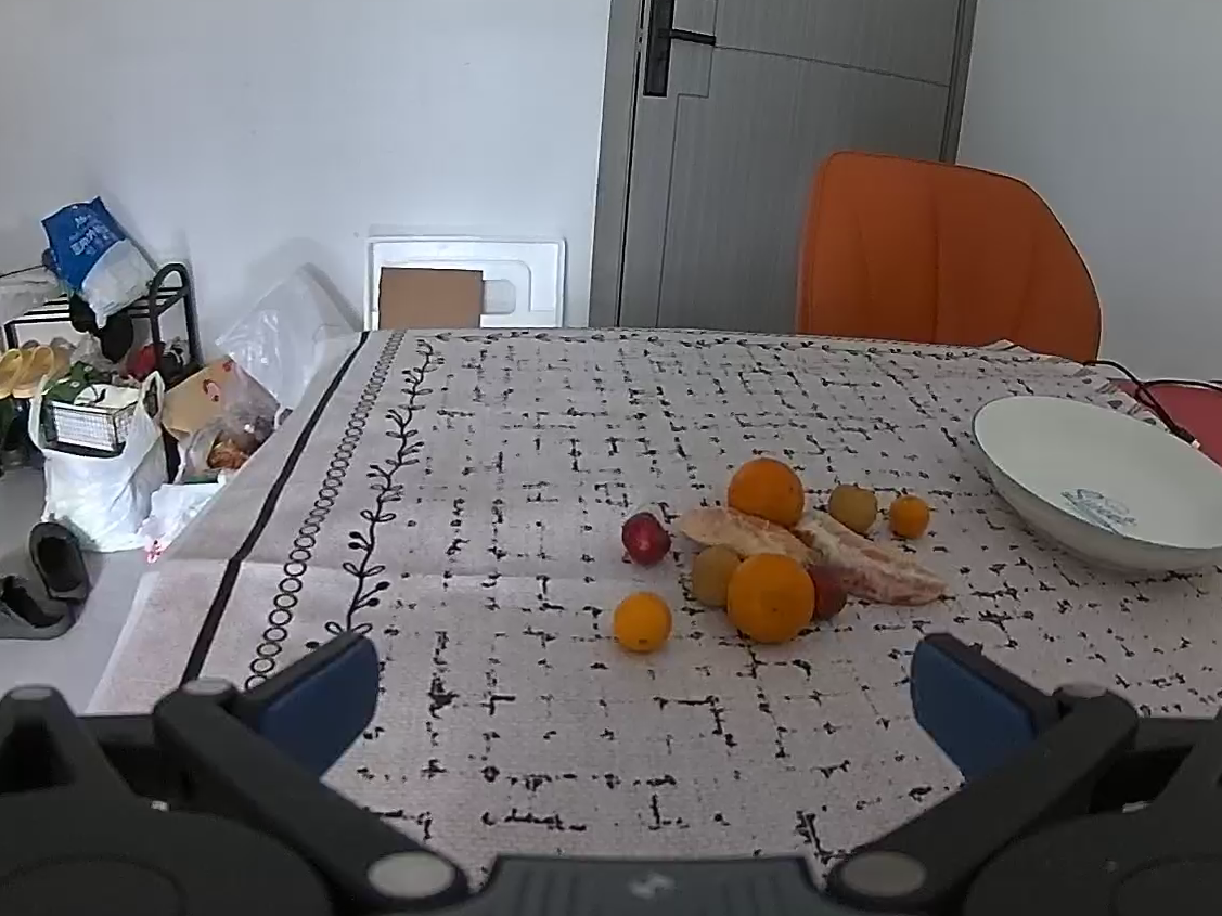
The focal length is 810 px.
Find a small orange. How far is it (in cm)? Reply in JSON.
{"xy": [768, 588], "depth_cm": 34.3}
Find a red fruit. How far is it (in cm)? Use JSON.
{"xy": [642, 534], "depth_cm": 39.4}
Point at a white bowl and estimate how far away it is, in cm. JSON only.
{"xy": [1105, 485], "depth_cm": 50.6}
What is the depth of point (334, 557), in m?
0.37
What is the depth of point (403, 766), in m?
0.27
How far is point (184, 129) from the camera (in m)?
1.60
